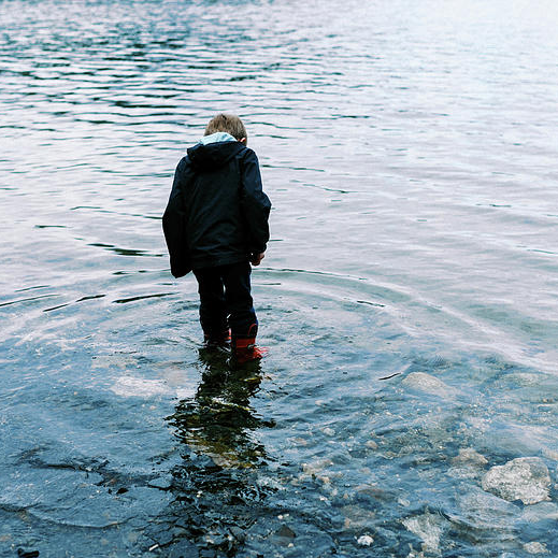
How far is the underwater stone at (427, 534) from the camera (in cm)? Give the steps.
Edge pixels: (402, 523), (449, 523)
Physical size ≈ 34.4 cm
Apparent size = 449 − 402 = 47 px
Focal length ≈ 770 px
Depth = focal length × physical size / apparent size = 770 × 34.4 / 47 = 563.6 cm
